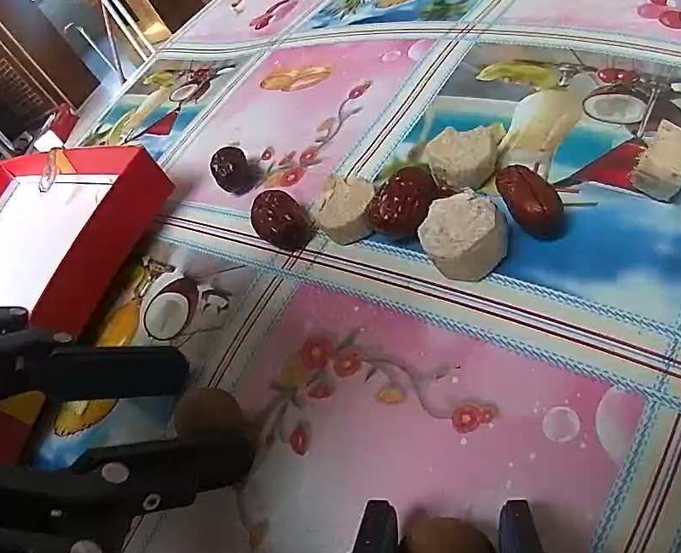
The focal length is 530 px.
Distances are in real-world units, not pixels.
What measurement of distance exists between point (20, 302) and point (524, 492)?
292 mm

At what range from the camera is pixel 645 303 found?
131mm

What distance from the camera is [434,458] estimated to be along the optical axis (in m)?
0.132

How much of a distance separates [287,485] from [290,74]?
0.236 m

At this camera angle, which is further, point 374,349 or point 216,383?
point 216,383

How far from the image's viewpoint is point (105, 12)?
1845 mm

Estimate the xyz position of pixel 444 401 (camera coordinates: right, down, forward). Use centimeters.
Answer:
(2.9, 3.5, 14.1)

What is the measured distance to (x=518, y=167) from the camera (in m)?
0.160

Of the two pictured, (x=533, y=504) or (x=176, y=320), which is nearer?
(x=533, y=504)

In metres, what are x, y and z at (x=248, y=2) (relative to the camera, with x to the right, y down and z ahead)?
(-0.092, -0.247, 0.423)

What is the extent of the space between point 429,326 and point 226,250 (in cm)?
10.4

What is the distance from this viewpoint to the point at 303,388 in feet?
0.537

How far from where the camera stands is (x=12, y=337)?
15.0 cm

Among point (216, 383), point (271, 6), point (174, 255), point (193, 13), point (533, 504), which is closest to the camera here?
point (533, 504)

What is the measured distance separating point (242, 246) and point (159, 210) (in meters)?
0.080

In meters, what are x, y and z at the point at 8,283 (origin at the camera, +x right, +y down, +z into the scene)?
(-0.224, -0.008, 0.301)

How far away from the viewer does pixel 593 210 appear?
0.156m

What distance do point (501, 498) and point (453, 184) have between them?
4.24 inches

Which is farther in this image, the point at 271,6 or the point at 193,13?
the point at 193,13

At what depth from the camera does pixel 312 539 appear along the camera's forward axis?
133 mm

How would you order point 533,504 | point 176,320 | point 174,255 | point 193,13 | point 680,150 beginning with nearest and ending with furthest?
point 533,504 → point 680,150 → point 176,320 → point 174,255 → point 193,13

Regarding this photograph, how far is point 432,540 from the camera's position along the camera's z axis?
0.331 ft

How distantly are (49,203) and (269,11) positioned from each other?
0.221 meters
